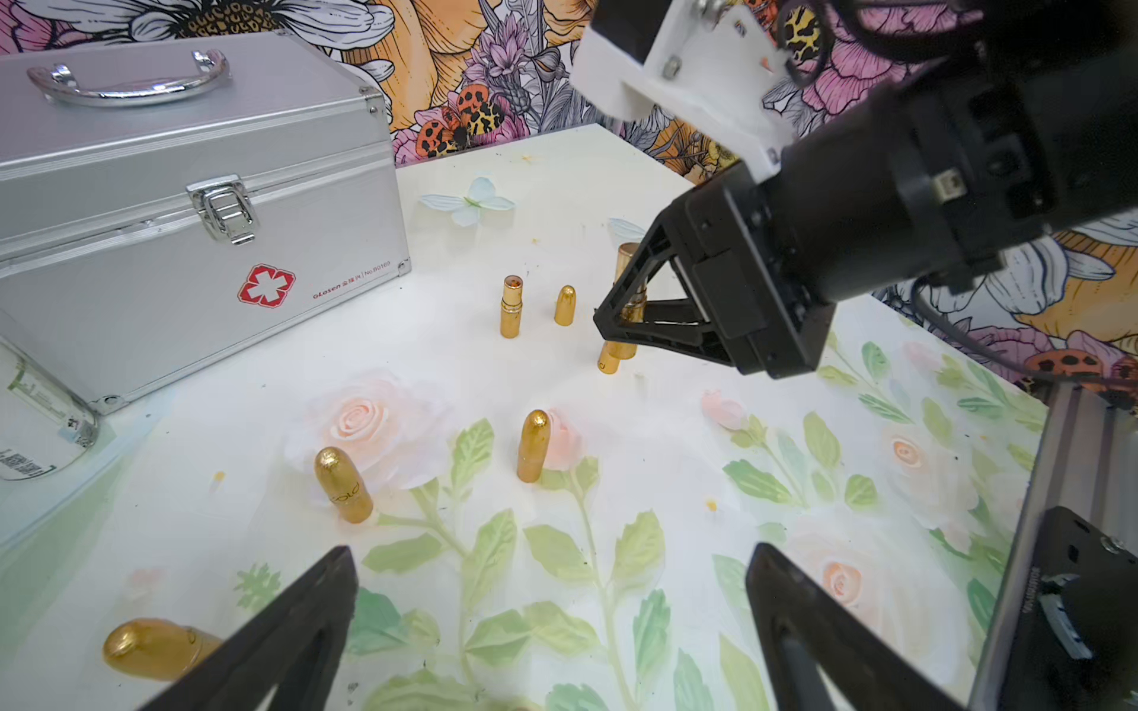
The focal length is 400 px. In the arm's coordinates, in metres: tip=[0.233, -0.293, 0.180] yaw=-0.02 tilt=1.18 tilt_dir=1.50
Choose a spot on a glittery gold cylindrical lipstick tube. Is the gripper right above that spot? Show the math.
Glittery gold cylindrical lipstick tube: at (152, 647)
Going straight down, the gripper lands at: (519, 653)
Offset right in the picture ≈ -0.156 m
Offset up in the picture ≈ -0.006 m
Picture right, in the arm's axes = (cos(yaw), sin(yaw)) = (cos(-0.02), sin(-0.02)) = (1.000, -0.020)
Picture up, in the arm's axes = (-sin(yaw), cos(yaw)) = (0.020, 1.000)
Move = offset right * picture right + offset up * picture up = -0.156 * (1.000, -0.020) + (-0.006) * (0.020, 1.000) = (-0.156, -0.003) m
Goal = tip + move = (0.233, -0.293) + (-0.156, -0.003) = (0.077, -0.296) m
Distance to move = sqrt((-0.156)^2 + (-0.003)^2) = 0.156 m
Lined up (within 0.02 m)? 0.156 >= 0.02, so no
